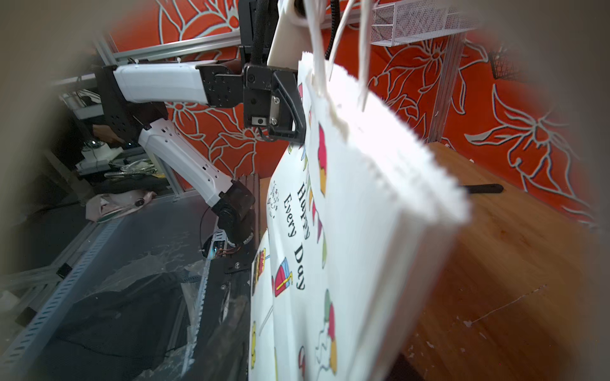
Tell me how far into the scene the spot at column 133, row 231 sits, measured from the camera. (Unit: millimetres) Approximately 660 mm.
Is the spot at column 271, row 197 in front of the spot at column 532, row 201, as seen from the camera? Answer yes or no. Yes.
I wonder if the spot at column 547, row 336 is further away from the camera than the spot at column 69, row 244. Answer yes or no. No.
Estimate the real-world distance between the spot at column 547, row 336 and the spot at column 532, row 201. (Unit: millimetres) Approximately 348 mm.
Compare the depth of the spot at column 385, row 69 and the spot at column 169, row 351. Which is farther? The spot at column 385, row 69.
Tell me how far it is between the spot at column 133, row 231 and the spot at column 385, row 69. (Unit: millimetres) Approximately 952 mm.
